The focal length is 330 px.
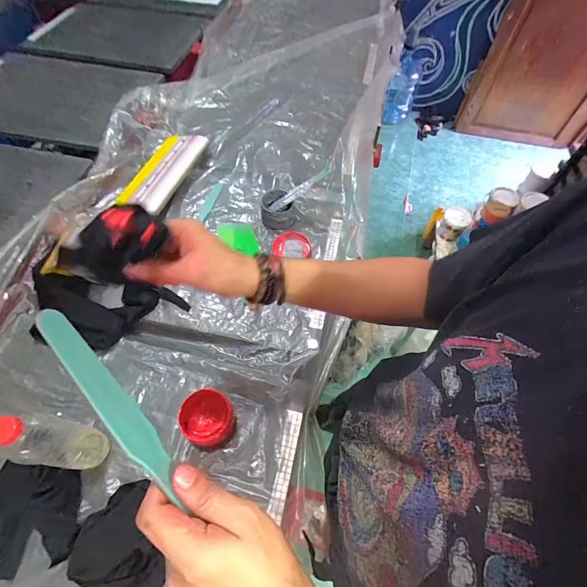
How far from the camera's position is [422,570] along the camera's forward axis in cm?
21.4

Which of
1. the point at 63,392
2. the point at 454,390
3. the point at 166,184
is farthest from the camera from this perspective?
the point at 166,184

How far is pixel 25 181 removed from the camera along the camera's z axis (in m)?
0.902

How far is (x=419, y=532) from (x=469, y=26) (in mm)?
2702

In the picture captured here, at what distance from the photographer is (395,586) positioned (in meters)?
0.241

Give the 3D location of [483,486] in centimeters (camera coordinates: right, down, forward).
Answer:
(11.7, 11.8, 20.3)

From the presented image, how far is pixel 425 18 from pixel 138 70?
1.794 metres

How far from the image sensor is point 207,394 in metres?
0.613

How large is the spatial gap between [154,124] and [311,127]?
523 millimetres

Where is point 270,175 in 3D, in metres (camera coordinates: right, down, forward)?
(-0.067, -0.346, 0.972)

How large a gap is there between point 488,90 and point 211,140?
84.50 inches

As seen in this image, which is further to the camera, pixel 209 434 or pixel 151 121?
pixel 151 121

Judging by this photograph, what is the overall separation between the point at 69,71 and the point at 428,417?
5.901 feet

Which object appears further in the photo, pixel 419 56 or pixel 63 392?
pixel 419 56

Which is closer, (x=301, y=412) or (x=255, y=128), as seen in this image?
(x=301, y=412)

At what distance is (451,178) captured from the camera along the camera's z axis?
2.314 meters

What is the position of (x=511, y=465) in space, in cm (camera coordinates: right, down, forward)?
(12.4, 9.7, 18.7)

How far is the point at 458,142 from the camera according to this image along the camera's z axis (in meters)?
2.483

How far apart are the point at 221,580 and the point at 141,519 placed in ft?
0.211

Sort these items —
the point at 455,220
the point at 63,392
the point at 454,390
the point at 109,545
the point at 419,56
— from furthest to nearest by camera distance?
the point at 419,56
the point at 455,220
the point at 63,392
the point at 109,545
the point at 454,390

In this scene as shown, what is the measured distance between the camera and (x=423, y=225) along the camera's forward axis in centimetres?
205.5

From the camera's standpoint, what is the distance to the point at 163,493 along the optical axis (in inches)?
9.17

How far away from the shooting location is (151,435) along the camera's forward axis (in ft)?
0.805
